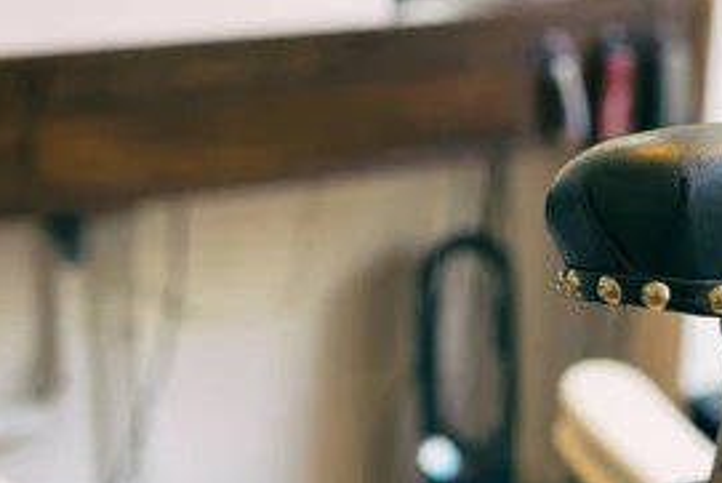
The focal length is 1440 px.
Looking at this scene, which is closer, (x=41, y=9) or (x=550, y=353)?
(x=41, y=9)

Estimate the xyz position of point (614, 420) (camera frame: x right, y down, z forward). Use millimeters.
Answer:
(222, 157, 1259)

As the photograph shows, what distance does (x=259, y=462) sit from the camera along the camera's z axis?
7.47 feet

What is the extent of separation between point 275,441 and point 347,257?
32cm

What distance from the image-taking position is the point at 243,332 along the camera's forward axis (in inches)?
86.3

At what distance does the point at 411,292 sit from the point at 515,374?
0.67ft

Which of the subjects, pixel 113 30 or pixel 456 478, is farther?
pixel 456 478

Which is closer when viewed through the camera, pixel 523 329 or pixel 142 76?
pixel 142 76

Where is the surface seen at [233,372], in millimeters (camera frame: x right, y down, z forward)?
(-191, 197, 2211)

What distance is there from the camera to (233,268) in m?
2.14

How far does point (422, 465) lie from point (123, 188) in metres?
0.82

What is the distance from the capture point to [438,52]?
1.70 m

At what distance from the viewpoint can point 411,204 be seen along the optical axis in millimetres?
2195

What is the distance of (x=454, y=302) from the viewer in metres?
2.27

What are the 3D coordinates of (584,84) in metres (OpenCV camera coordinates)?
(0.28, -0.20, 1.79)

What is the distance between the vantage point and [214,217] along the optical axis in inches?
82.8

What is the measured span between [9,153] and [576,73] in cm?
67

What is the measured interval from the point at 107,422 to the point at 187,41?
785mm

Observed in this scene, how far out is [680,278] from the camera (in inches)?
25.5

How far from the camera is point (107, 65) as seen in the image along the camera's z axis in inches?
61.8

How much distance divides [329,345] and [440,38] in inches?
27.4
